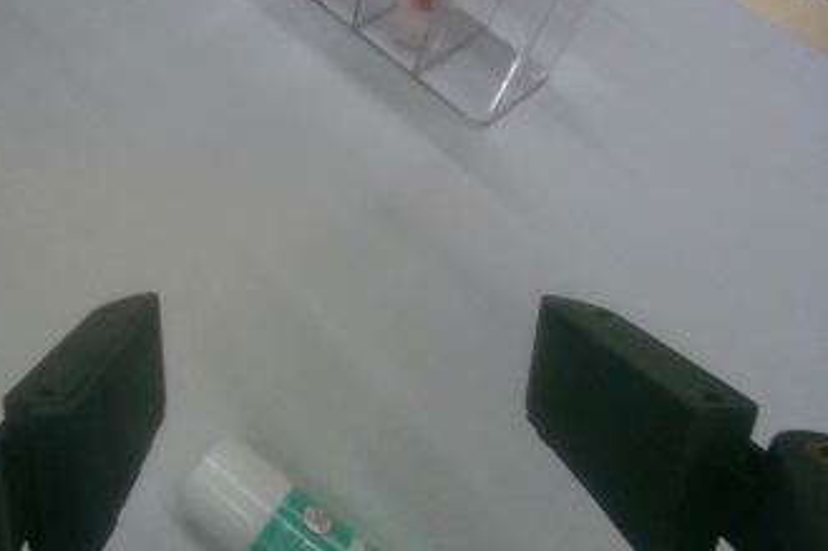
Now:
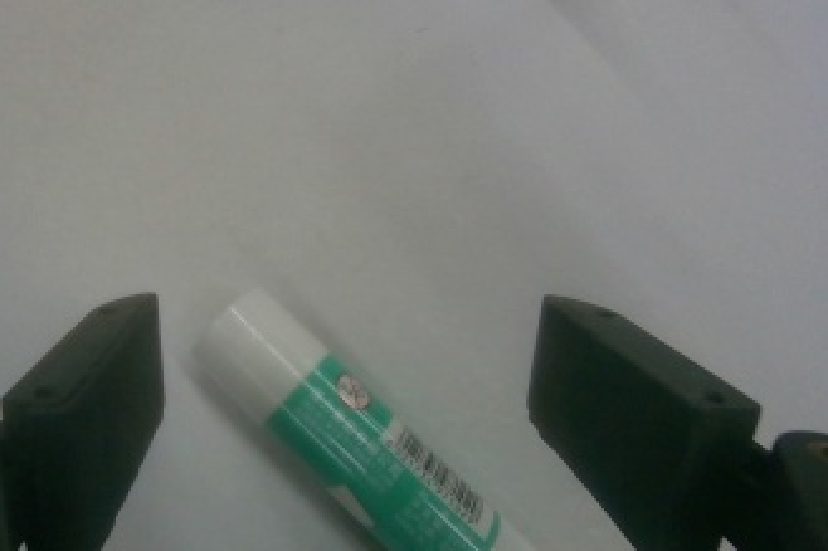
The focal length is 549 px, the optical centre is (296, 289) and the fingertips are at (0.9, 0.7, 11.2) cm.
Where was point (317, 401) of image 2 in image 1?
[288, 531]
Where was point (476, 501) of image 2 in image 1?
out of view
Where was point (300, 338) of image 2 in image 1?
[269, 477]
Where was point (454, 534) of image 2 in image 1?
out of view
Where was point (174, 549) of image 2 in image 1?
out of view
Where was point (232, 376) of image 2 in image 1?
[213, 517]
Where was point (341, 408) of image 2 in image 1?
[308, 536]
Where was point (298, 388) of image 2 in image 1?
[270, 522]
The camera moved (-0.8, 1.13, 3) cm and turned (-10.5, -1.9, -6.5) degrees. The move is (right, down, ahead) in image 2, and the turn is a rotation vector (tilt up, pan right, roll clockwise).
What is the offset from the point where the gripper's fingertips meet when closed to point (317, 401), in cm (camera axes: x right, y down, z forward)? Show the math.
In image 1: (288, 531)
Lens distortion: small
Without the rotation = (288, 531) rotated by (10.5, 1.9, 6.5) degrees = (286, 417)
Shift in x = 286 - 317 = -31 px
Pixels from centre = 286 - 296 = -10 px
Depth = (focal length · move right - pixels from centre · move ahead) / shift = (549 · (-0.8) - (-10) · 3) / (-31) = (-439.2 - (-30)) / (-31) = -409.2 / (-31) = 13.2 cm
Right of the camera = (x - centre x) · depth / focal length = (317 - 296) · 13.2 / 549 = 0.5 cm
Down from the camera = (y - centre y) · depth / focal length = (401 - 289) · 13.2 / 549 = 2.7 cm
From the fingertips = (right, down, depth) - fingertips = (0.5, 2.7, 13.2) - (0.9, 0.7, 11.2) = (-0.4, 2.0, 2.0) cm
Between the fingers? no
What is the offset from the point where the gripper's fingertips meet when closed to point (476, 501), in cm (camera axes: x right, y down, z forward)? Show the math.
In image 1: out of view, so can't triangulate
Depth by eye ≈ 12.7 cm
Right of the camera = (x - centre x) · depth / focal length = (476 - 296) · 12.7 / 549 = 4.2 cm
Down from the camera = (y - centre y) · depth / focal length = (501 - 289) · 12.7 / 549 = 4.9 cm
From the fingertips = (right, down, depth) - fingertips = (4.2, 4.9, 12.7) - (0.9, 0.7, 11.2) = (3.3, 4.2, 1.5) cm
Between the fingers? no
